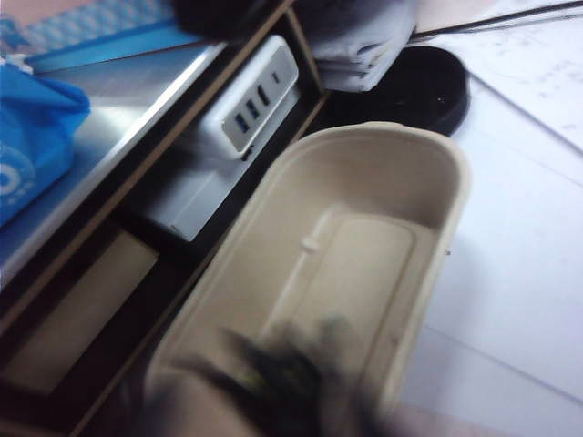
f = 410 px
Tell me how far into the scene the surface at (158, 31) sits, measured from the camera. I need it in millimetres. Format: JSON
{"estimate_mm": 209}
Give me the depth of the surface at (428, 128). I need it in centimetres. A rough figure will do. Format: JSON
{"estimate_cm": 26}
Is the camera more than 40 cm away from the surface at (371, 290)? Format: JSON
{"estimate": false}
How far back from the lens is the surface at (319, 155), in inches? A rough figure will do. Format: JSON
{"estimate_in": 9}
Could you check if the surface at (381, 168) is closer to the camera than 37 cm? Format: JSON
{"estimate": true}
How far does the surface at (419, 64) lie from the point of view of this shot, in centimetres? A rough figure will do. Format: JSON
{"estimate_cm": 29}
